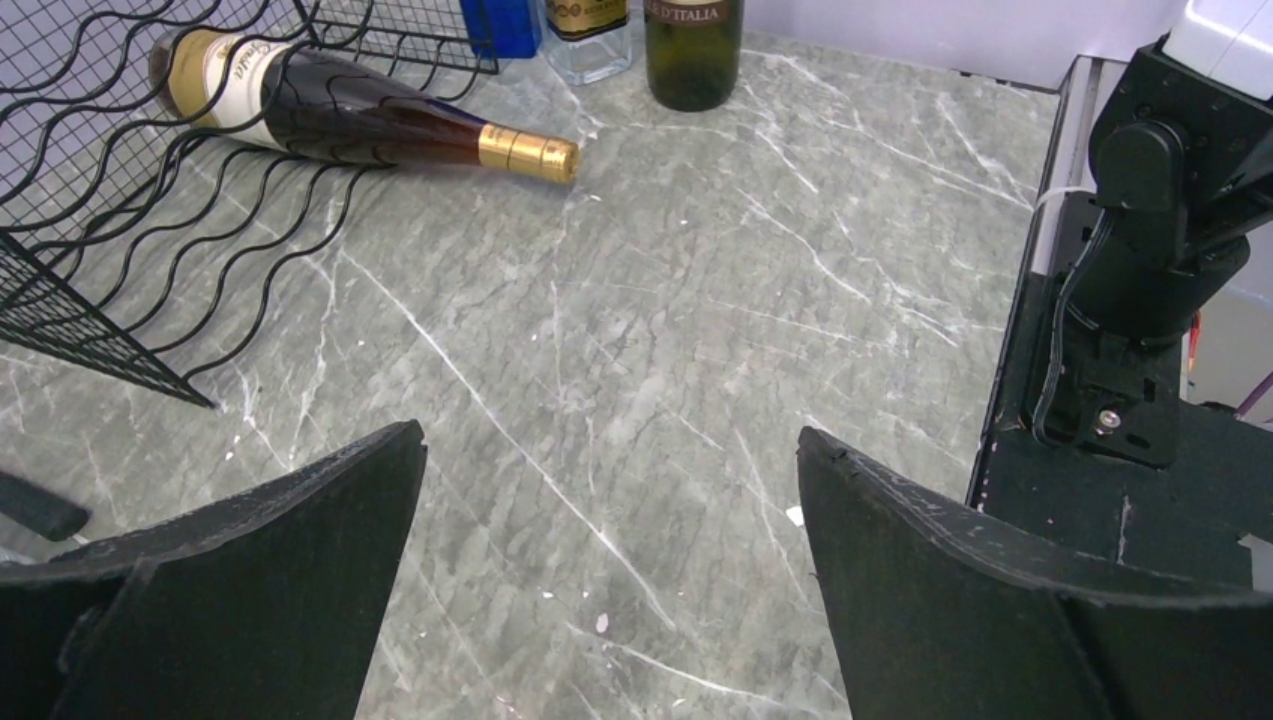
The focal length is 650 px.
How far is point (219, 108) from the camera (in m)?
0.461
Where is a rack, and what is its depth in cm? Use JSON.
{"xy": [138, 198], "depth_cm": 48.5}
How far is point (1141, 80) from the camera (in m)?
0.280
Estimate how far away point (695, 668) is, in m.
0.281
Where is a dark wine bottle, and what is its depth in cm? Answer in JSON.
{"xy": [347, 116], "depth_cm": 44.6}
